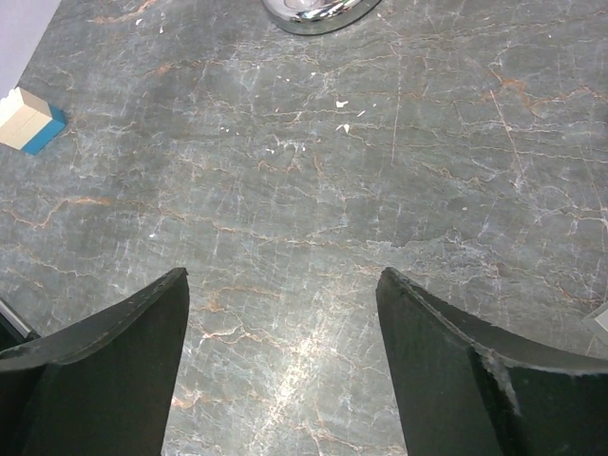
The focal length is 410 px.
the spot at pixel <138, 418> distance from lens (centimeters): 10
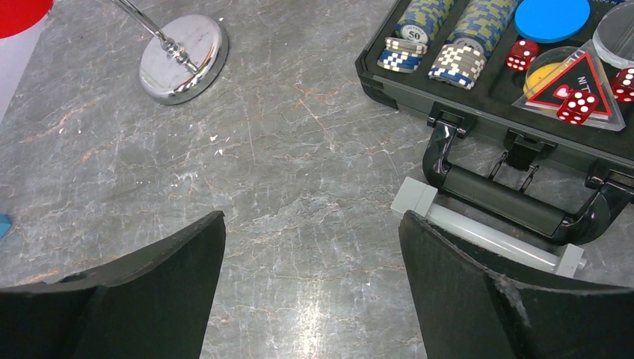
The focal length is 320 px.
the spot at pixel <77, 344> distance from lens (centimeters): 6
